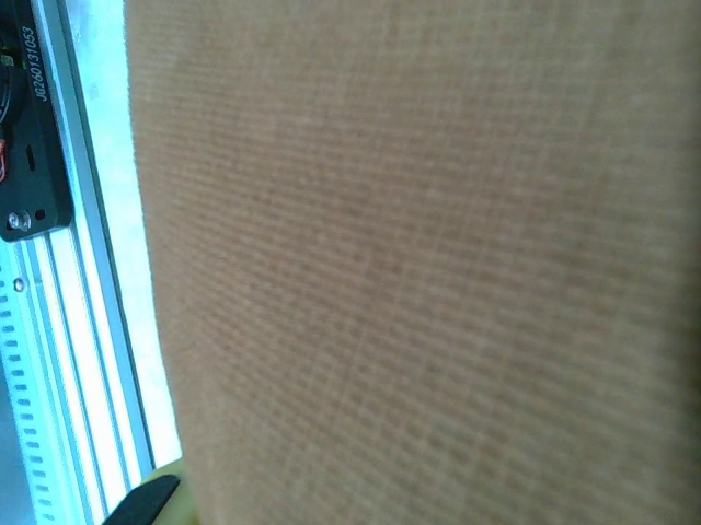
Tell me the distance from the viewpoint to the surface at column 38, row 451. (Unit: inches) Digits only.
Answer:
12.3
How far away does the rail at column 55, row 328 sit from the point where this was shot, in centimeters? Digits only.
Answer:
28.7
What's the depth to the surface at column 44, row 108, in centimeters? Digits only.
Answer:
25.9
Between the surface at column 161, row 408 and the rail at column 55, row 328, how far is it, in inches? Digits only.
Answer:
4.1
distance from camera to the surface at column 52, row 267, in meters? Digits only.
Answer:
0.281
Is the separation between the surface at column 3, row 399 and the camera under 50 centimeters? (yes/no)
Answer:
yes
